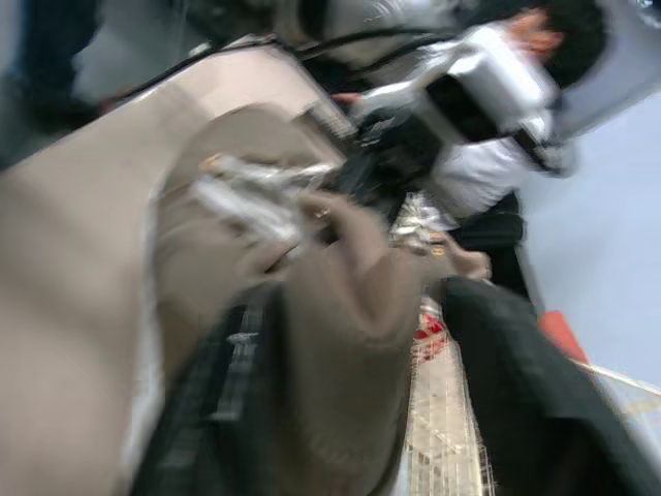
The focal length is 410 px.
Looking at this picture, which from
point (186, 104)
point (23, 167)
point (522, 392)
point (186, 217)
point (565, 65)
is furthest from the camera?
point (565, 65)

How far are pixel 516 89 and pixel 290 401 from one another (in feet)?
0.55

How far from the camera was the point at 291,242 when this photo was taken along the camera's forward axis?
12.9 centimetres

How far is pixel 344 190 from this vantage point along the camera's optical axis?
0.20m

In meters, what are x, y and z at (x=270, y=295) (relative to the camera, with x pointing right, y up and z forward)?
(-0.013, -0.009, 0.087)

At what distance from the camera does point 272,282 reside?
93 millimetres

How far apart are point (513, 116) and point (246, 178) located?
12.6 cm

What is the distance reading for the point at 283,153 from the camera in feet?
0.65

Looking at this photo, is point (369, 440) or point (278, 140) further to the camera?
point (278, 140)

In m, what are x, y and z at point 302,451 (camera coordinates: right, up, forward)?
(-0.006, -0.039, 0.079)

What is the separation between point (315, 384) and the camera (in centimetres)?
7.8

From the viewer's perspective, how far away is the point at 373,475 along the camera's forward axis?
85 mm

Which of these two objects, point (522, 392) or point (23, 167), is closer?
point (522, 392)

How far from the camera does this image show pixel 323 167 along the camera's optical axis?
0.651ft

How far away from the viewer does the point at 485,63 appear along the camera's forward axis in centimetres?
17.6

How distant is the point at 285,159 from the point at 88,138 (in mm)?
207

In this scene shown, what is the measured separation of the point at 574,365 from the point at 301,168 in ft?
0.49

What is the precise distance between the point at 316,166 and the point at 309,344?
13.1 cm

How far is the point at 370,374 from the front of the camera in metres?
0.08

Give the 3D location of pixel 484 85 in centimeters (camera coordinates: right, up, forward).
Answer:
(6.9, 7.4, 17.9)

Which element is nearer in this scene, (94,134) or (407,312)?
(407,312)

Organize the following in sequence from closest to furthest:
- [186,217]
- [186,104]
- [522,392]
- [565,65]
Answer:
1. [522,392]
2. [186,217]
3. [186,104]
4. [565,65]

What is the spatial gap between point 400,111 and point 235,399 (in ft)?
0.63
